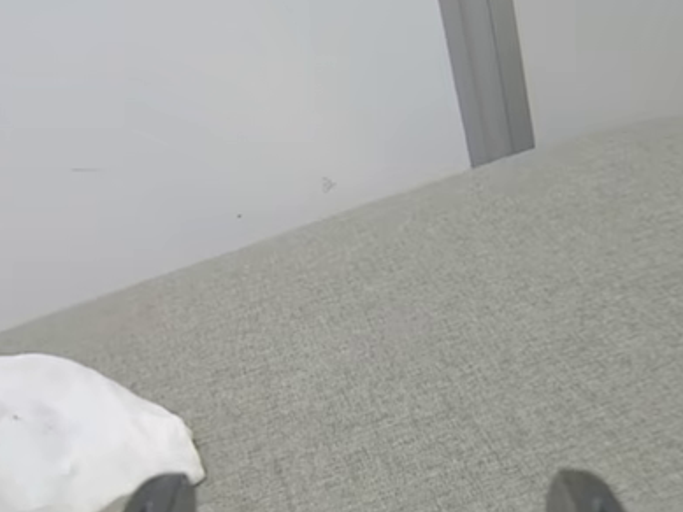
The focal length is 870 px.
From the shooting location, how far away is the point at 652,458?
23.1 cm

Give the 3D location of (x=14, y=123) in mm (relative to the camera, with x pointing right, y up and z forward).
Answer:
(-194, 77, 524)

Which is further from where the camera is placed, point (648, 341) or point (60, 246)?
point (60, 246)

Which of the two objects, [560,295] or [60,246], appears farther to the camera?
[60,246]

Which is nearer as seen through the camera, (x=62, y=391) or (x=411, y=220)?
(x=62, y=391)

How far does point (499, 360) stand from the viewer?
0.933ft

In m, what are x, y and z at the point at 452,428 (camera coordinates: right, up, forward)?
(0.033, -0.053, 0.259)

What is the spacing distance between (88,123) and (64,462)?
1.066 feet

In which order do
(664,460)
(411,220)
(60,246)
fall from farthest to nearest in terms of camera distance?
(60,246) → (411,220) → (664,460)

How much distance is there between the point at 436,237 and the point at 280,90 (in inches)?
8.86

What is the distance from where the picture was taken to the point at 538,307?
30.6 centimetres

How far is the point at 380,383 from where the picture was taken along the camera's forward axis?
28.9 centimetres

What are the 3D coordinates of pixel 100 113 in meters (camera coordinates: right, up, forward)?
(-0.145, 0.085, 0.535)

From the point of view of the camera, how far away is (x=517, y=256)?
34.3 cm

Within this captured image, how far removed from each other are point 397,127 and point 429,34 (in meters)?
0.06

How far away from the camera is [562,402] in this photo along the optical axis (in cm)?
25.8

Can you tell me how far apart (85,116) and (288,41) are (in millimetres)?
132

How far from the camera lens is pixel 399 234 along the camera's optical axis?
386 mm

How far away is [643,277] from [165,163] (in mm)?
335

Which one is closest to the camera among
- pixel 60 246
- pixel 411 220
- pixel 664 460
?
pixel 664 460

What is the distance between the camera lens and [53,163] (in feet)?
1.76

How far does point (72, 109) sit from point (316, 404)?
0.32 meters

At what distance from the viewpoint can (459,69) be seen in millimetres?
593
